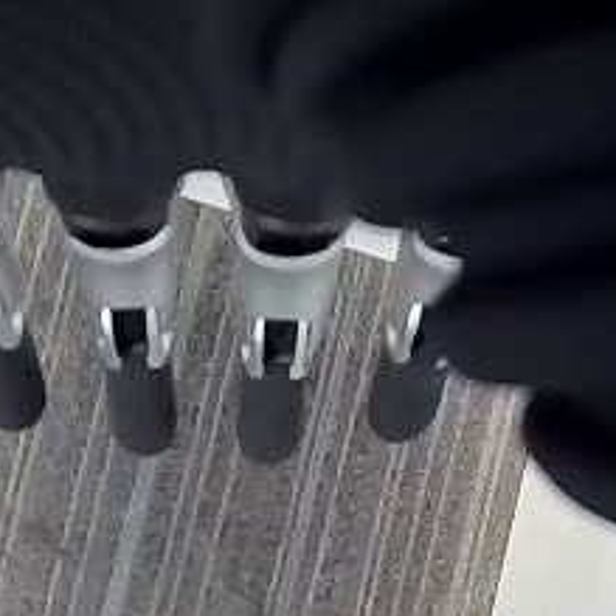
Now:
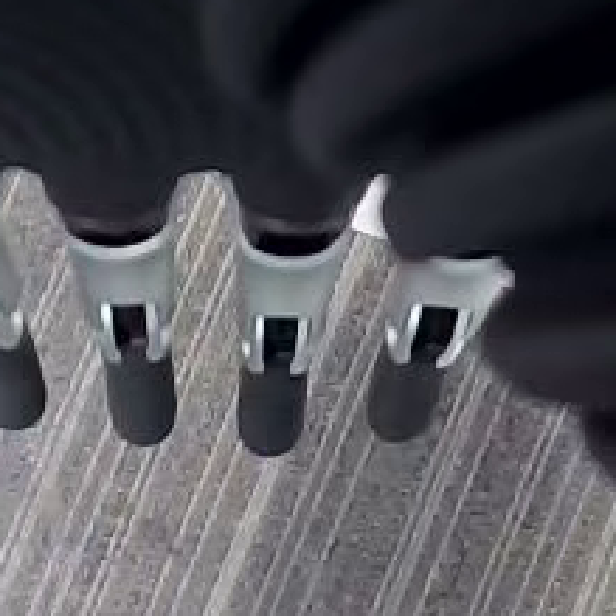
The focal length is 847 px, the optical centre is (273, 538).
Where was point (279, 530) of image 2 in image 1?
[168, 517]
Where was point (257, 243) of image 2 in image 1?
on the gripper
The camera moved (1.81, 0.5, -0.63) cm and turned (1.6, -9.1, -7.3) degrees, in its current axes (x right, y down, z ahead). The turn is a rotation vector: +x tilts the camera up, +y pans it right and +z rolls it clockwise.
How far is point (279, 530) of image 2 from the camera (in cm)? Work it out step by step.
In image 1: (168, 517)
Lens distortion: small
Corrected for the turn = (168, 517) rotated by (-1.6, 9.1, 7.3) degrees = (305, 536)
Shift in x = 305 - 279 = 26 px
Pixels from centre = 305 - 273 = 32 px
Depth = (focal length * move right - pixels from centre * move ahead) / shift = (847 * 1.81 - 32 * (-0.63)) / 26 = (1533.07 - (-20.16)) / 26 = 1553.23 / 26 = 59.7 cm
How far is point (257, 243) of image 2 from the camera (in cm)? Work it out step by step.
In image 1: it moves with the camera, so can't triangulate
Estimated depth ≈ 14.6 cm
